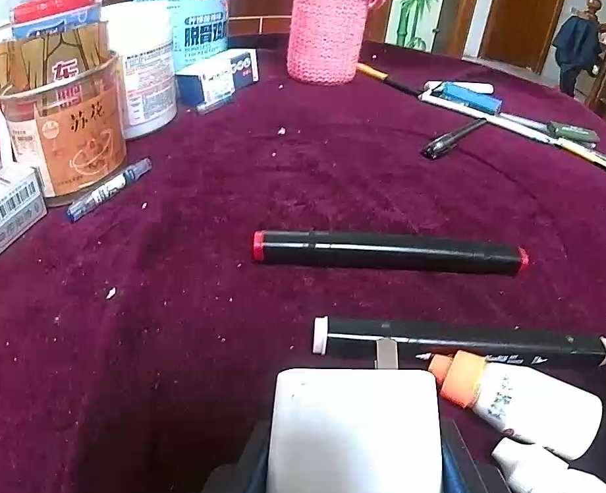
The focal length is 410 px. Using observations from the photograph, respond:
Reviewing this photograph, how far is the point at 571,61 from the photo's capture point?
2.374 m

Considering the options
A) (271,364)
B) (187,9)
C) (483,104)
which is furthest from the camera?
(483,104)

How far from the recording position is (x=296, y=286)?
0.190 metres

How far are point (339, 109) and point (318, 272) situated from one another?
0.220 m

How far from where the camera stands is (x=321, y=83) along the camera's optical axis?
418mm

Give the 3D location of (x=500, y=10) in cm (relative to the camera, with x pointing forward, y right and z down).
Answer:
(379.5, 214.5, -291.7)

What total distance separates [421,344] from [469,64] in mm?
555

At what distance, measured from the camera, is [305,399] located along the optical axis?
102 mm

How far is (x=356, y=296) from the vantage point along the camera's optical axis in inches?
7.32

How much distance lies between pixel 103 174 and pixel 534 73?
17.293 ft

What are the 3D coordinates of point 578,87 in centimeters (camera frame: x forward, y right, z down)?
(276.1, 227.9, -151.8)

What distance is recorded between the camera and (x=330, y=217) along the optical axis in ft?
0.761

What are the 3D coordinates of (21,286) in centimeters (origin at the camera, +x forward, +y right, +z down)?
(18.3, -15.5, 1.3)

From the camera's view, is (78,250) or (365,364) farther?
(78,250)

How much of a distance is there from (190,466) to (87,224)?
161mm

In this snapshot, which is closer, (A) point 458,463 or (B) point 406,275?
(A) point 458,463

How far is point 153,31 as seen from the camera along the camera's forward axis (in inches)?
10.57

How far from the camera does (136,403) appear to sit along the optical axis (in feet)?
0.454

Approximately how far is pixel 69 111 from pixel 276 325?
0.590 ft

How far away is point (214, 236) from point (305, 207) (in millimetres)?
57

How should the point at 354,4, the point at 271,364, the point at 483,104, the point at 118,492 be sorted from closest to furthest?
1. the point at 118,492
2. the point at 271,364
3. the point at 354,4
4. the point at 483,104

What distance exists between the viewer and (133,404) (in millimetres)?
138
